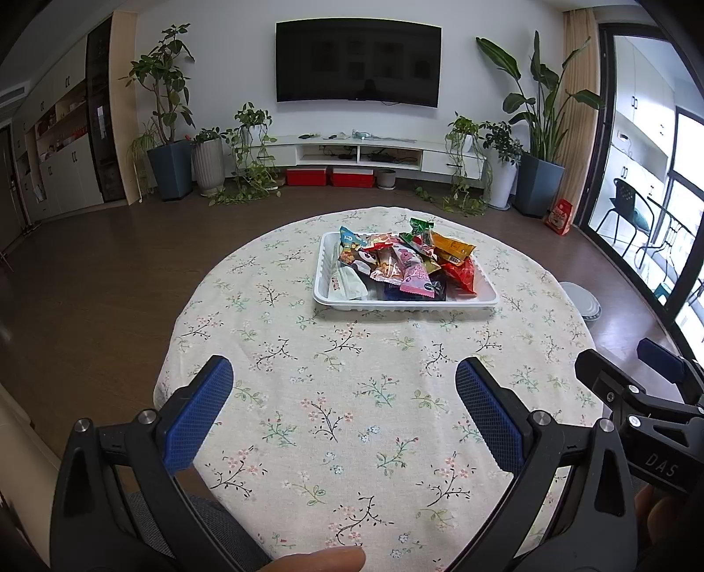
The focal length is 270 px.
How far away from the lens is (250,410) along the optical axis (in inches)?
11.25

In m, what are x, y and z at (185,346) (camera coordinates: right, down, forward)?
(-0.238, 0.096, 0.354)

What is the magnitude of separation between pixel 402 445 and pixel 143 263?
183.8 centimetres

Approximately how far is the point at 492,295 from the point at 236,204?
206.2cm

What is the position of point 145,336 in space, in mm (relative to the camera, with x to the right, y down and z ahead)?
(-918, 250, 1004)

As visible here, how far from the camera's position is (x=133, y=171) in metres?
2.13

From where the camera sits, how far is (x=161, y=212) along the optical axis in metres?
2.01

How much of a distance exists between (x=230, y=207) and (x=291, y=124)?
94.0cm

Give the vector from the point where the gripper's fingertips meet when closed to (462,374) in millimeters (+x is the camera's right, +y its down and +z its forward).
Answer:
(52, 5, -26)

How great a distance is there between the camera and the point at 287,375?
12.96 inches

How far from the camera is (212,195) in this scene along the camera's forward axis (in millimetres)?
2202

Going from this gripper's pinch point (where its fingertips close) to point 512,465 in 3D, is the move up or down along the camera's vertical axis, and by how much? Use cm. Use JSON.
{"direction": "down", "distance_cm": 2.2}

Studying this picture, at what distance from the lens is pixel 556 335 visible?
370mm

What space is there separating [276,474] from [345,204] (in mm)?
1916

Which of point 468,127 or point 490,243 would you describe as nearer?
point 490,243

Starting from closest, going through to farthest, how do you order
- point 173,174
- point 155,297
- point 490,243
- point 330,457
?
point 330,457 → point 490,243 → point 155,297 → point 173,174

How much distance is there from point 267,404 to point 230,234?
5.209ft

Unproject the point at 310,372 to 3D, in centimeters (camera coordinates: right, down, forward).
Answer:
(-4.2, 11.5, 33.5)

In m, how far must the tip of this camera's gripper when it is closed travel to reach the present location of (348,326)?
0.27

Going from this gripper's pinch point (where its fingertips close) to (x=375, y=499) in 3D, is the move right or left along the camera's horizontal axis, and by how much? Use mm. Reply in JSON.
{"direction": "right", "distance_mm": 33}

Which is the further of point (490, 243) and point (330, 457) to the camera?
point (490, 243)

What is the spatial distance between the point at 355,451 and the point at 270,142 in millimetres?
2270

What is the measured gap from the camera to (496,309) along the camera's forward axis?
0.43 metres

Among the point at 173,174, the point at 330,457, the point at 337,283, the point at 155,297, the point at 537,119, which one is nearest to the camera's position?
the point at 330,457

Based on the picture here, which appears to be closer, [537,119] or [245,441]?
[245,441]

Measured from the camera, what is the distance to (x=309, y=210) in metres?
1.90

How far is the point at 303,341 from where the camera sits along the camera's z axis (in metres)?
0.38
